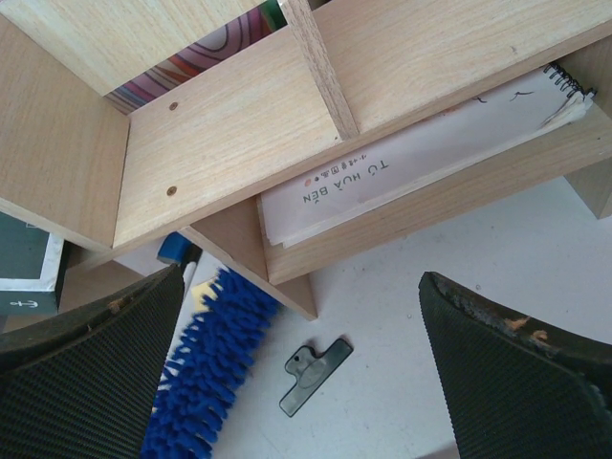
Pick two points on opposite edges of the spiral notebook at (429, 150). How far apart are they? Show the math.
Actual size ≈ 28.7 cm
Opposite edges: (264, 223), (579, 85)
Size in pixels = √((579 − 264)² + (223 − 85)²) = 344 px
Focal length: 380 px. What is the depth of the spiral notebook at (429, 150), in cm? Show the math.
Distance = focal length × actual size / size in pixels = 380 × 28.7 / 344 = 31.7 cm
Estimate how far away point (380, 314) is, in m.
0.424
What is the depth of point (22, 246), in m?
0.233
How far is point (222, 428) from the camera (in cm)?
43.5
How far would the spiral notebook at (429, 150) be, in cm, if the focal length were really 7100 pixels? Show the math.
Distance = focal length × actual size / size in pixels = 7100 × 28.7 / 344 = 592.4 cm
